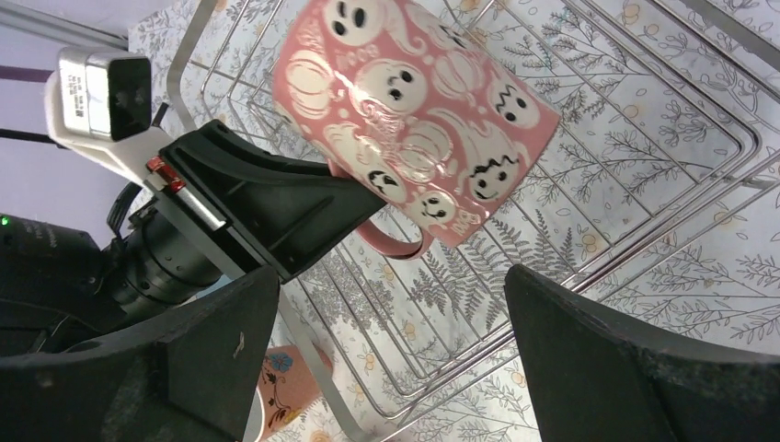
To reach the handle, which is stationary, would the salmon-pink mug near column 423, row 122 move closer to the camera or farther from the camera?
Farther

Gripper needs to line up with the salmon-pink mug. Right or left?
Right

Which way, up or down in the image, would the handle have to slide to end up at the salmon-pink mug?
Up

